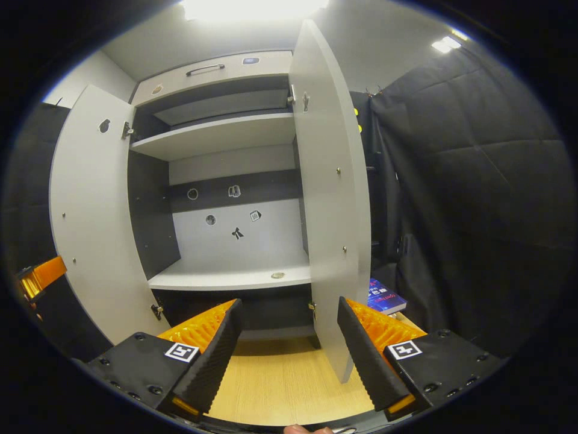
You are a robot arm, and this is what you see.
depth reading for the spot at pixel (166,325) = 46 cm.
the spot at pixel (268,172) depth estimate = 66 cm.
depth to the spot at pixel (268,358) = 52 cm.
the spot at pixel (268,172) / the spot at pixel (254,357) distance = 77 cm.
